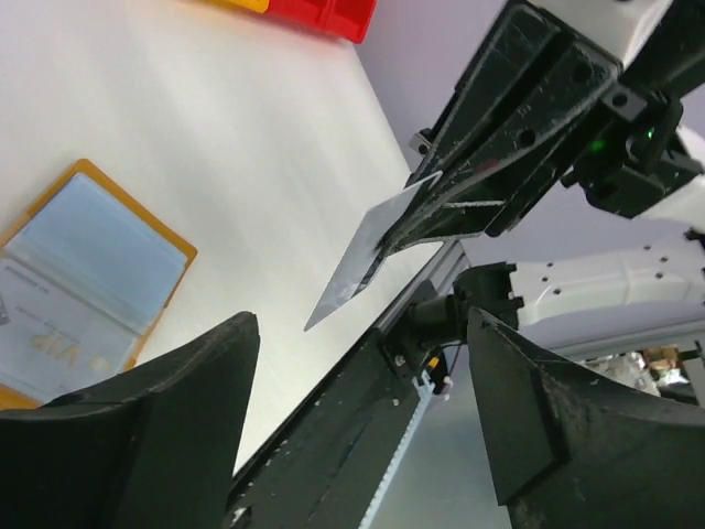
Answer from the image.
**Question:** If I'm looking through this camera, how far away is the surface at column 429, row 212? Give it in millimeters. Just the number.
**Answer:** 192

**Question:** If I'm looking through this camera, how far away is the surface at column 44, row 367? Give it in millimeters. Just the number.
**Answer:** 238

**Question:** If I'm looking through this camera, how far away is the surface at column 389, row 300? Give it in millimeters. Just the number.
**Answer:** 579

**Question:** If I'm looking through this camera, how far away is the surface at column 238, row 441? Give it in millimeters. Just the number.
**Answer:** 125

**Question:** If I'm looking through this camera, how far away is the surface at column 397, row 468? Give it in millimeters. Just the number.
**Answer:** 473

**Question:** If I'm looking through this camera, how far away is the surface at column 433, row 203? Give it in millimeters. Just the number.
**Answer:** 191

